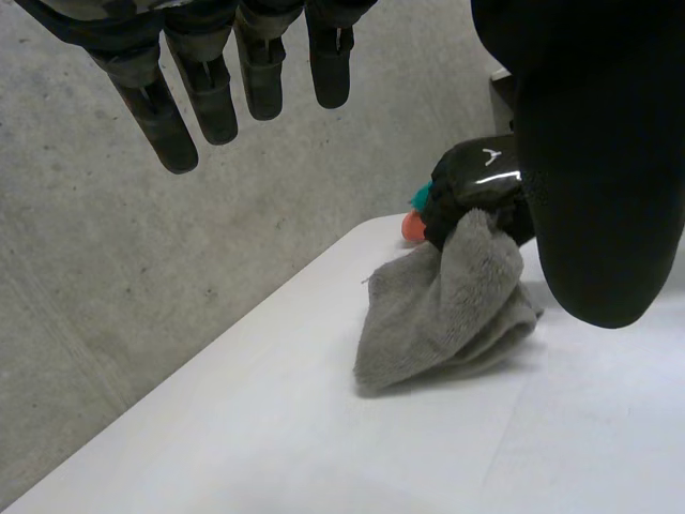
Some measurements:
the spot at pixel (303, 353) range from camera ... 55.8 cm
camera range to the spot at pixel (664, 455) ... 26.4 cm
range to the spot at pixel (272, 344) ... 62.6 cm
